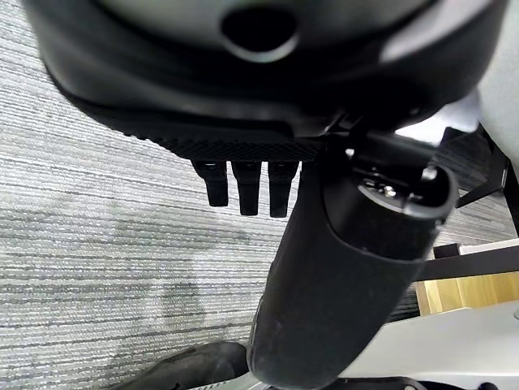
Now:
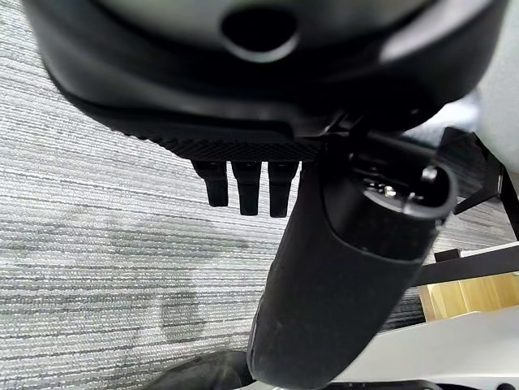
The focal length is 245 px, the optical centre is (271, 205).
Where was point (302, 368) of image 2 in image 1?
on the gripper
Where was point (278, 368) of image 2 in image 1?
on the gripper
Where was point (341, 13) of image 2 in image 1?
on the gripper
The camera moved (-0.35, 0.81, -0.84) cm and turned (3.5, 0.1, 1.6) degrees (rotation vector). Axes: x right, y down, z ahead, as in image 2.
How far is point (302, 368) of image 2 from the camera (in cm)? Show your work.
Same point in image 1: it moves with the camera, so can't triangulate
Estimated depth ≈ 9.4 cm
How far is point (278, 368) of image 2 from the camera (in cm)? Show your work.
Same point in image 1: it moves with the camera, so can't triangulate
Estimated depth ≈ 9.8 cm
